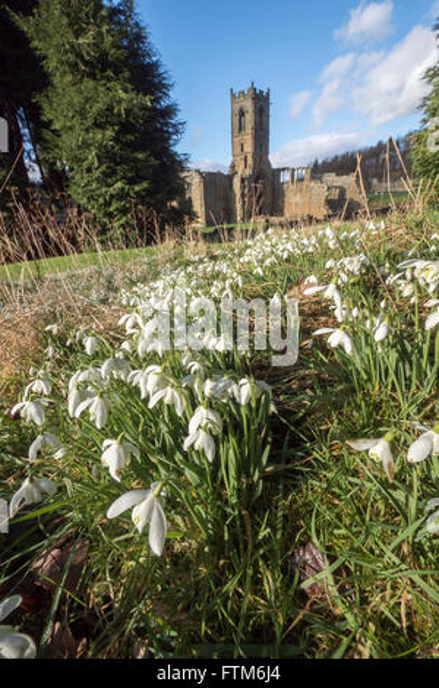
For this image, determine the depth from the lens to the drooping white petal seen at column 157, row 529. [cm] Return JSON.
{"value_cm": 15.4}
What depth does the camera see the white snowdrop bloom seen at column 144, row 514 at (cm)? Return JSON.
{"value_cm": 15.6}
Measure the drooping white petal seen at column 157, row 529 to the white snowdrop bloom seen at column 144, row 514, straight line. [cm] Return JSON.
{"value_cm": 0.8}
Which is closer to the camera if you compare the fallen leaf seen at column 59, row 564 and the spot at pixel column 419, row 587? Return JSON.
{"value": "spot at pixel column 419, row 587"}
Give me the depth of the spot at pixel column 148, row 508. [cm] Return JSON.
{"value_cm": 15.7}
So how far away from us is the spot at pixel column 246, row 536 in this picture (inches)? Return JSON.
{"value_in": 8.2}
